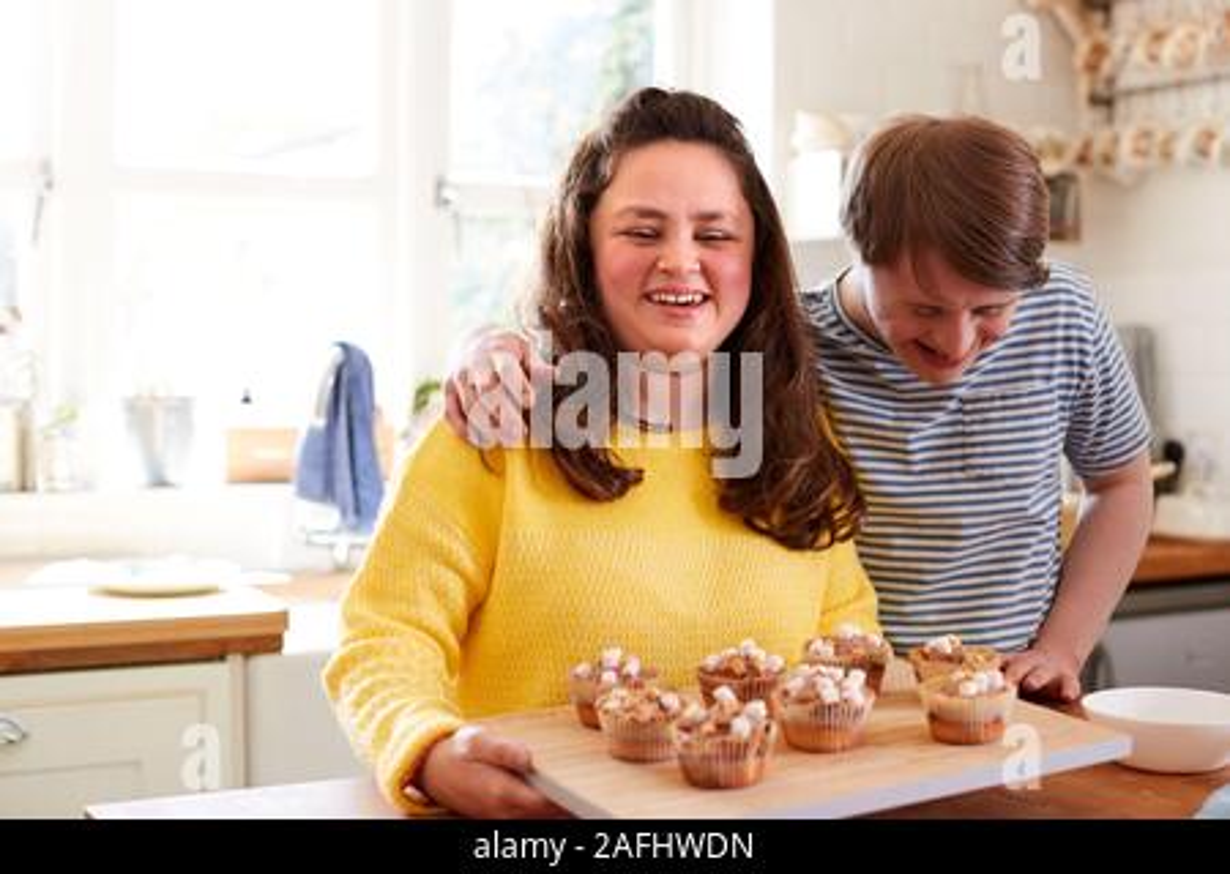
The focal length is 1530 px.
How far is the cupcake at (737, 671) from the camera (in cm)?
129.3
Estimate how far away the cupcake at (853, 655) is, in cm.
136.5
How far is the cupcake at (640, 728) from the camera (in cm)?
117.6
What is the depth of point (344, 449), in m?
2.951
